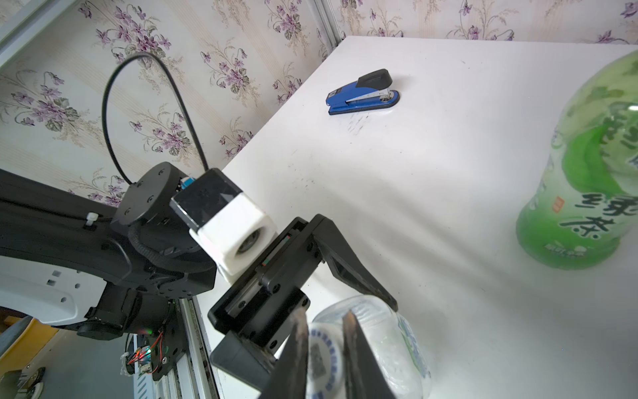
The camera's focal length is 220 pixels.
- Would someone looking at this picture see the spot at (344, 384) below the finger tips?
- Yes.
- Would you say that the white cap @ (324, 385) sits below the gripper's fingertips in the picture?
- Yes.
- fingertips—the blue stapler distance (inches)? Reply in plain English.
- The Euclidean distance from the gripper fingertips to the blue stapler is 17.1 inches.
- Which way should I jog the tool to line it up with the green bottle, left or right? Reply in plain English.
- In this image, the green bottle sits on the gripper's right.
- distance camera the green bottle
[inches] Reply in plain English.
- In this image, the depth of the green bottle is roughly 6.4 inches.
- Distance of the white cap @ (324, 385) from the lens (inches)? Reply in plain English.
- From the viewpoint of this photo, the white cap @ (324, 385) is 3.3 inches away.
